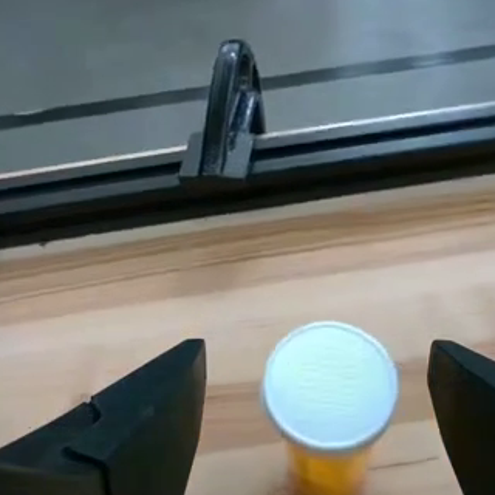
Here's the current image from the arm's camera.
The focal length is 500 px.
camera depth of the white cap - 0.10 meters
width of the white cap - 0.03 meters
